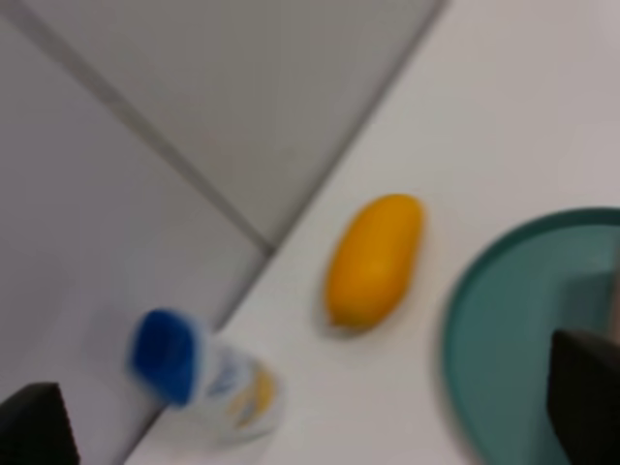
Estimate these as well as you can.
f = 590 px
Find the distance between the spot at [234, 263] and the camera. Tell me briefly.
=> About 60.0 cm.
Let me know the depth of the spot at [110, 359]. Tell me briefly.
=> Roughly 53.4 cm from the viewpoint.
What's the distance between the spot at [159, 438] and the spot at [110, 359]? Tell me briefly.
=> Best guess: 8.4 cm.
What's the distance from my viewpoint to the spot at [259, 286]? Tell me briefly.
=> 57.2 cm or so.
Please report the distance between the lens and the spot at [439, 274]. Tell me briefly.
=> Looks like 49.1 cm.
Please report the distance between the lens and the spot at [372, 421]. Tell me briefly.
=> Depth: 45.3 cm.
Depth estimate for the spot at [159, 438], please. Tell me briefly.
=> That's 50.6 cm.
